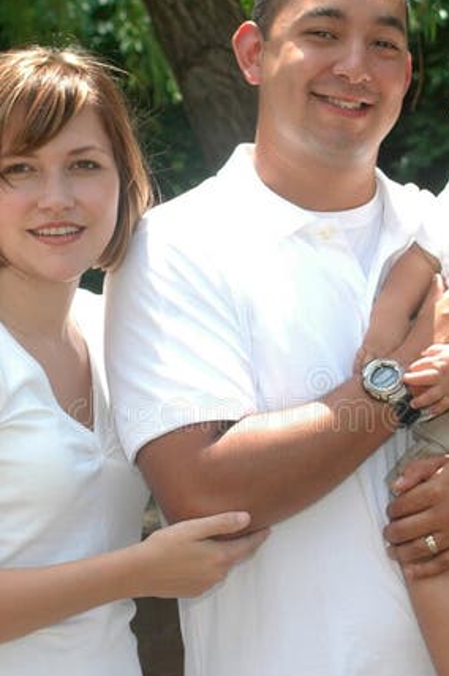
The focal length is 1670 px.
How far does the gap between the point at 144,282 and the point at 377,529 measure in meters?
0.45

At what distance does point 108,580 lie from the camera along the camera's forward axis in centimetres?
202

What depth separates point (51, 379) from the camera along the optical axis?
2.20m

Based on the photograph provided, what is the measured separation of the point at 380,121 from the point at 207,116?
2.89 metres

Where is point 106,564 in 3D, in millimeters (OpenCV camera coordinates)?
(-143, 275, 2025)

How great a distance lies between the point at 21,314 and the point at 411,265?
21.8 inches

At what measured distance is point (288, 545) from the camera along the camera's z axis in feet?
7.01

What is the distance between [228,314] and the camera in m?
2.17

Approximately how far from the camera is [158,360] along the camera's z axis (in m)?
2.13

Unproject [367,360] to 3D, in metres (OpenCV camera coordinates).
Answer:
(0.19, 0.03, 2.18)

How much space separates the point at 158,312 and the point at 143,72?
5371 mm

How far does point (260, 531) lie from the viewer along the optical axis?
2092mm

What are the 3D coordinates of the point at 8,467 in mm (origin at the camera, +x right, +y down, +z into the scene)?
(-266, 160, 2062)

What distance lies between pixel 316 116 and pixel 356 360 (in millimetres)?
363

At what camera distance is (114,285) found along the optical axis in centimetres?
228

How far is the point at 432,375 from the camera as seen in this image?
86.8 inches

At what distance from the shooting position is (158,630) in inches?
207

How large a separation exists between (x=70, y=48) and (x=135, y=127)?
0.14m
